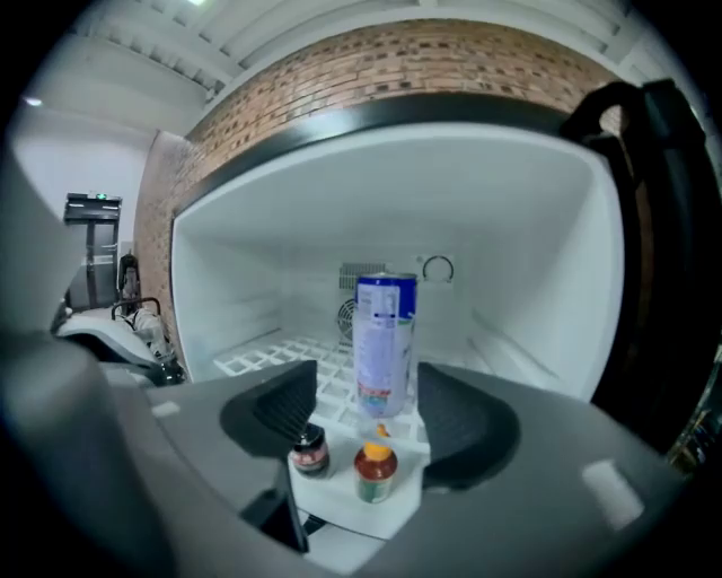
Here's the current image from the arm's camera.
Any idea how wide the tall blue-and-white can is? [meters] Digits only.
0.048
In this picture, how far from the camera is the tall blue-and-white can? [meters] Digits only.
0.121
